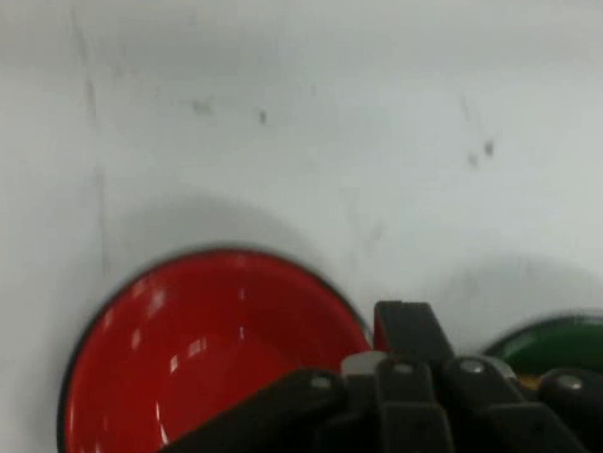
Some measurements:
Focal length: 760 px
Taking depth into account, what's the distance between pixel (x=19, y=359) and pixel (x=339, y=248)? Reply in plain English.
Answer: Approximately 0.135 m.
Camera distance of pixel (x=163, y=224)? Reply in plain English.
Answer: The camera is 0.312 m from pixel (x=163, y=224).
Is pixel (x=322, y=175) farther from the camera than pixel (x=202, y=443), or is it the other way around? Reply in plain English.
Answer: I'd go with pixel (x=322, y=175).
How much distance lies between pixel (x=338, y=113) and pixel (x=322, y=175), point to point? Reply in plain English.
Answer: Straight line: 0.028 m.
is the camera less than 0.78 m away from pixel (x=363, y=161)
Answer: Yes.
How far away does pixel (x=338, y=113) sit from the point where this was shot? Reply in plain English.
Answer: Estimated at 0.320 m.
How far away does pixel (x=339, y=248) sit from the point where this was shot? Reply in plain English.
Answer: Estimated at 0.309 m.
